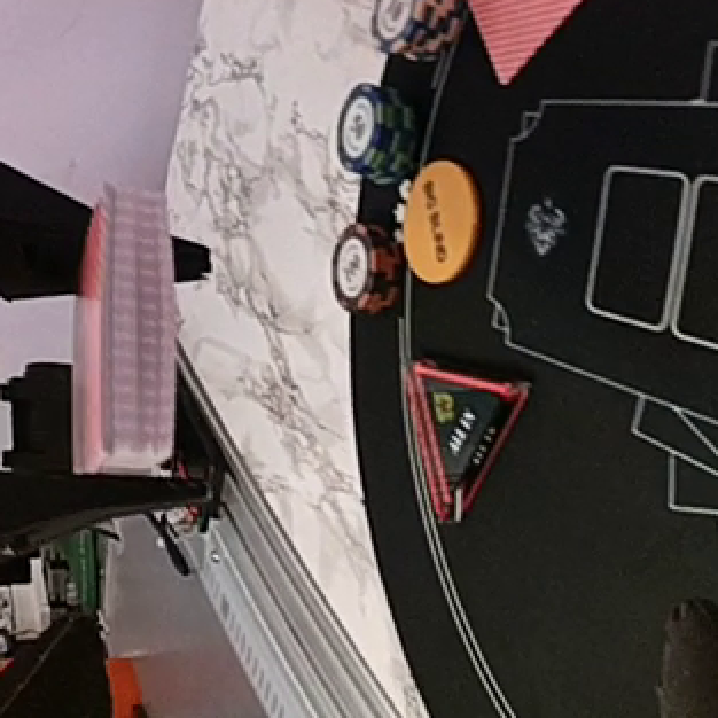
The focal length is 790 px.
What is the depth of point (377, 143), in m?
0.329
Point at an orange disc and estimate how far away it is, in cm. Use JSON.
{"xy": [441, 216], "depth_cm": 31.3}
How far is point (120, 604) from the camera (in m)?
0.806
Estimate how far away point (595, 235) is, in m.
0.246
